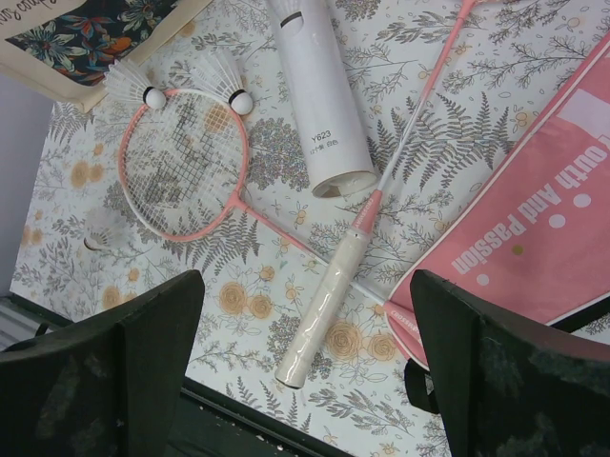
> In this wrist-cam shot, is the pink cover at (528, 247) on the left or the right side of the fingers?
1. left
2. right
2
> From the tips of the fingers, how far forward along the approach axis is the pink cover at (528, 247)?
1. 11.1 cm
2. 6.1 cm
1
